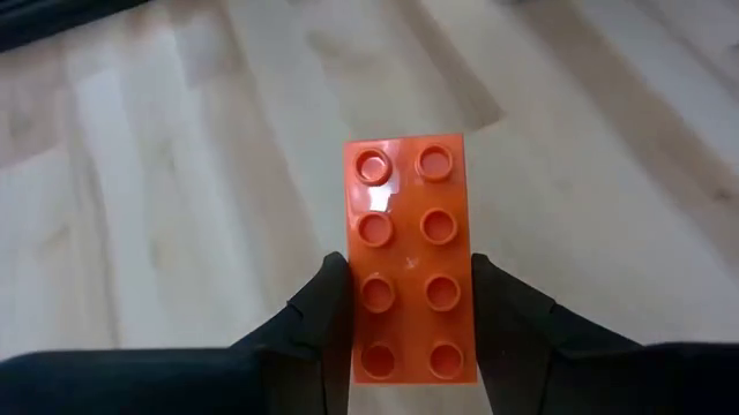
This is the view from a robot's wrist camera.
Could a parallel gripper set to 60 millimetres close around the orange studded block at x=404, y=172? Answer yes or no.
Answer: Yes.
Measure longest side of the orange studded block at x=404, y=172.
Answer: 63 millimetres.
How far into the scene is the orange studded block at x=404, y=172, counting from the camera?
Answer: 99 millimetres.
